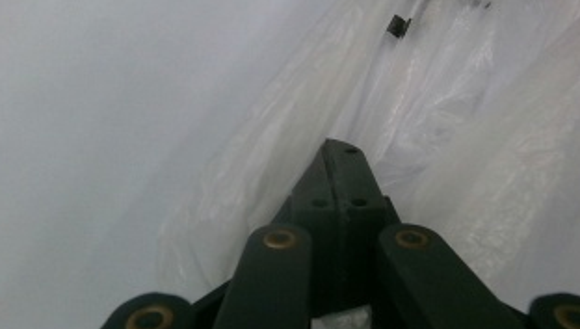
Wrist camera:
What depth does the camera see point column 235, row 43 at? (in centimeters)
About 13.1 centimeters.
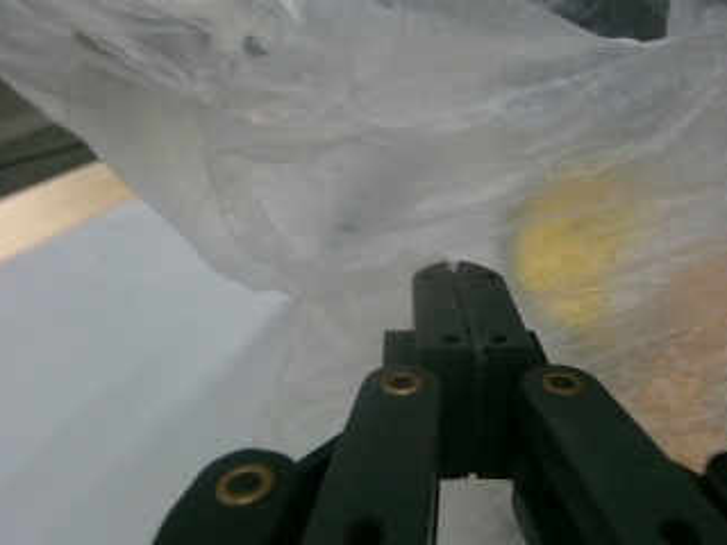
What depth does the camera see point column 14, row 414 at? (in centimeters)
About 22.4 centimeters.
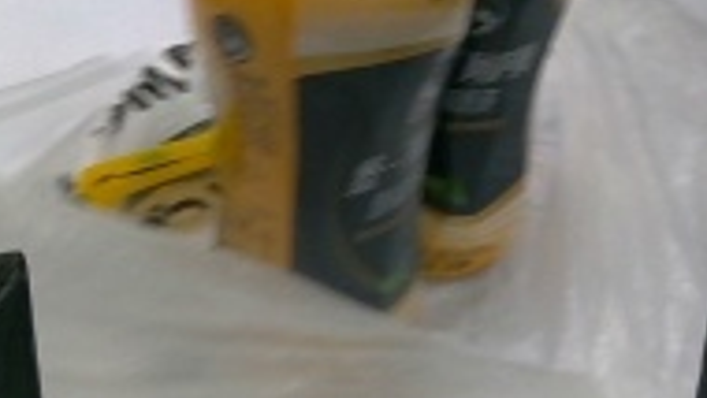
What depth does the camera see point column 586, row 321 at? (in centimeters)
About 25.8 centimeters.
